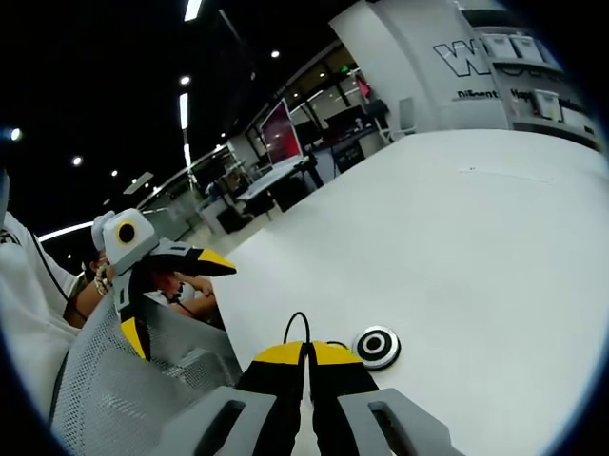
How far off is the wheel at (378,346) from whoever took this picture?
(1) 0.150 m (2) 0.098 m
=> 1
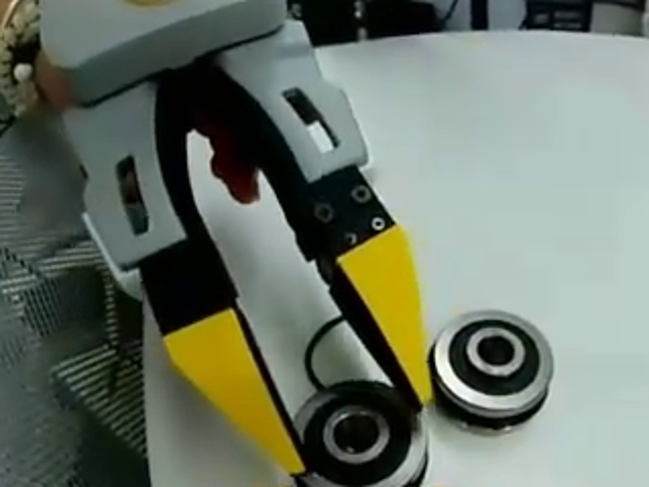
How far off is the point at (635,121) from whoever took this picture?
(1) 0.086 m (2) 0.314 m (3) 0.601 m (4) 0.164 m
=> 2
